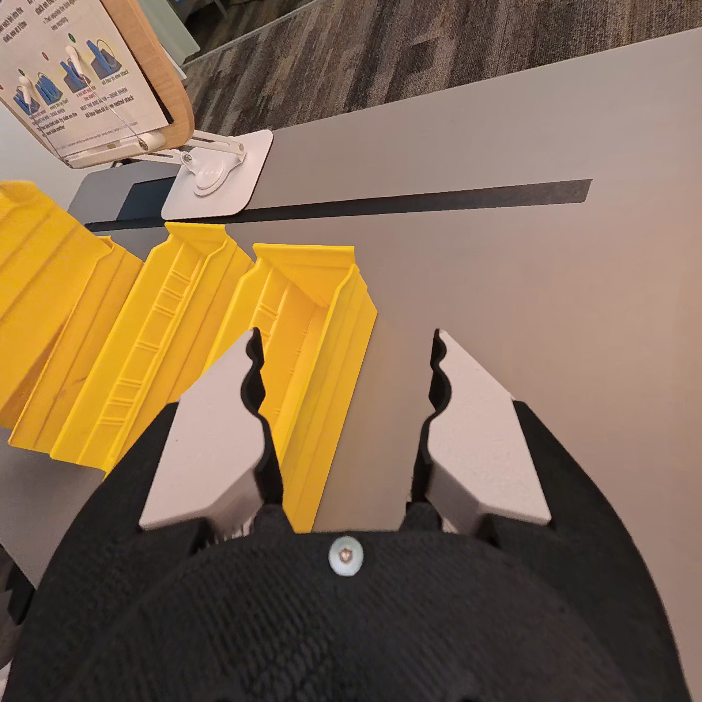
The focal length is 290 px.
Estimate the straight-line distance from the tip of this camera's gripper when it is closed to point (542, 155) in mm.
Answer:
297

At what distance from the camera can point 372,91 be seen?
153.2 cm

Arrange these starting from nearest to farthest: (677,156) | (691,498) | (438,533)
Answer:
(438,533) → (691,498) → (677,156)

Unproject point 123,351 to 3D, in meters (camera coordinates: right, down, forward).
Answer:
(-0.257, 0.001, 0.333)

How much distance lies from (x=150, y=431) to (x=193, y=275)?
355mm

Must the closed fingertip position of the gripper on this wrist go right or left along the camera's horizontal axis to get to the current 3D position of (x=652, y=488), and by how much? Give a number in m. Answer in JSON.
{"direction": "right", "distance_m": 0.200}

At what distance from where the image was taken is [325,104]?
5.453ft

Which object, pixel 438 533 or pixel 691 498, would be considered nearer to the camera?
pixel 438 533

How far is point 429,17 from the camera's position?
1516 millimetres

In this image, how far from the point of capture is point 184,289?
0.375m

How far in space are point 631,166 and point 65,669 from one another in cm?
41.0

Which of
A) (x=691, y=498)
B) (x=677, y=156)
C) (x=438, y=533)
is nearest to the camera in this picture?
(x=438, y=533)

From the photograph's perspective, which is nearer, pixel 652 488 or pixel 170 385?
pixel 652 488

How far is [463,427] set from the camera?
3.11 inches

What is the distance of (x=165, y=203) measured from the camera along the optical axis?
56.1 centimetres

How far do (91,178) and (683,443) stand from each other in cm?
117.7

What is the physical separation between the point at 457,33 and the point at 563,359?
1.937 metres

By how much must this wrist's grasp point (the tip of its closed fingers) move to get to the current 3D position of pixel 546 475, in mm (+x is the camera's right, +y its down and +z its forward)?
(46, 42, -86)

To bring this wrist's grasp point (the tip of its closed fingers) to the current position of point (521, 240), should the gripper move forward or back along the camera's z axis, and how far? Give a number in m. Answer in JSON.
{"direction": "forward", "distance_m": 0.123}

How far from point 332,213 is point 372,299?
5.73 inches

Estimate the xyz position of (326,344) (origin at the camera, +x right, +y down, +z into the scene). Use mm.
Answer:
(-18, -5, 216)

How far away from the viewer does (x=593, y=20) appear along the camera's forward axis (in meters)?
1.118

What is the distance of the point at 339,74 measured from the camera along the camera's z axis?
5.571 ft

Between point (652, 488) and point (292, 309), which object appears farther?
point (292, 309)

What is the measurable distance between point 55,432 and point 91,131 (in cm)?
38.6

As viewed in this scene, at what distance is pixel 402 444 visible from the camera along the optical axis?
26.5 centimetres

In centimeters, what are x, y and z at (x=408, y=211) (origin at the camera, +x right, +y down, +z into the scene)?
(6.5, -16.0, 33.7)
